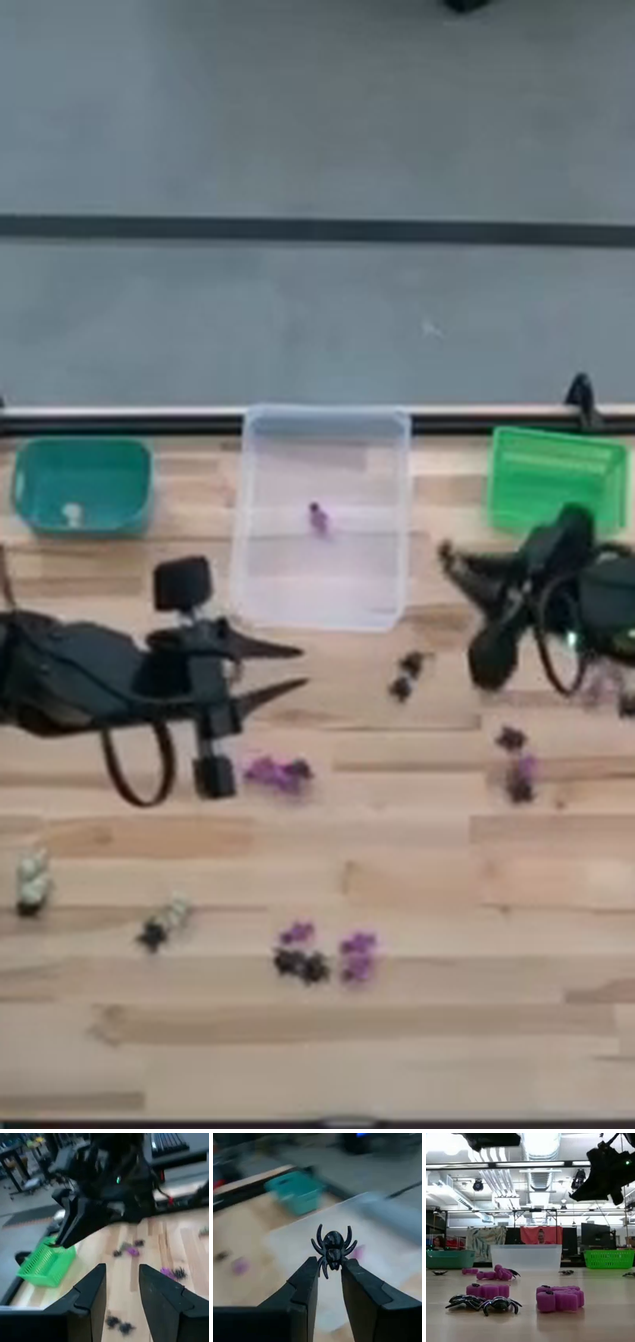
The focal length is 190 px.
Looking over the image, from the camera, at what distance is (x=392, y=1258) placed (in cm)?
34.8

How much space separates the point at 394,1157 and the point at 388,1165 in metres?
0.362

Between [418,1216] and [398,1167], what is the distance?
2.762 metres

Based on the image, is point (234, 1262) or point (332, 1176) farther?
point (332, 1176)

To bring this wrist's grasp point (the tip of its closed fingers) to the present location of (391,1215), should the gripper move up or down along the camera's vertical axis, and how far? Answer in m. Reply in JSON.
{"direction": "up", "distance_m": 0.065}

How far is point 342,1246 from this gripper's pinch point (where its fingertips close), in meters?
0.015

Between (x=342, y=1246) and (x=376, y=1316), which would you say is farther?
(x=342, y=1246)

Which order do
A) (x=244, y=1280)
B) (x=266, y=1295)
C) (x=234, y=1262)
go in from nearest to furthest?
(x=266, y=1295), (x=244, y=1280), (x=234, y=1262)

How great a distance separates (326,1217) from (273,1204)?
229 millimetres

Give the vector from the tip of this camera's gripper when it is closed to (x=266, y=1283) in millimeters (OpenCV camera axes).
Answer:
(-98, 63, 222)

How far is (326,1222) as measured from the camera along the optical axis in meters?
0.399

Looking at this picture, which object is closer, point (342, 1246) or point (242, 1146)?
point (342, 1246)

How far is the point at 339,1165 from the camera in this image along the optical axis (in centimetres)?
301.1

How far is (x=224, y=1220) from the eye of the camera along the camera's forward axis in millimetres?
512

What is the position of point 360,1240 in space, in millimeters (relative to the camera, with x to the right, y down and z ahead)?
(89, 7, 394)

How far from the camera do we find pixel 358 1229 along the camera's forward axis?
0.421 m

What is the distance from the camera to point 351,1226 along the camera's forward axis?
0.434 meters

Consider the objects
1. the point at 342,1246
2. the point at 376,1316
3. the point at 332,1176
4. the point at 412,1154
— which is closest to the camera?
the point at 376,1316

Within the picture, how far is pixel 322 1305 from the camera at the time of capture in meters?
0.289

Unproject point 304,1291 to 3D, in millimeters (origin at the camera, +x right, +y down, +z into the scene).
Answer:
(-4, 19, 67)

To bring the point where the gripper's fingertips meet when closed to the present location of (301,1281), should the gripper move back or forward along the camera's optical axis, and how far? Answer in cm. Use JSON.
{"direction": "back", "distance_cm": 3.5}

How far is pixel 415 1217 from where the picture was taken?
0.343 m

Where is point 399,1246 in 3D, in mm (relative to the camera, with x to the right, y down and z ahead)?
(158, 17, 368)

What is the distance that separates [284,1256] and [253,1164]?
3.136m

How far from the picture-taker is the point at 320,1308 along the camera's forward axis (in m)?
0.286

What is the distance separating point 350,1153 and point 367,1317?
369.3 cm

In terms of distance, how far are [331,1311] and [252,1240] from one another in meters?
0.251
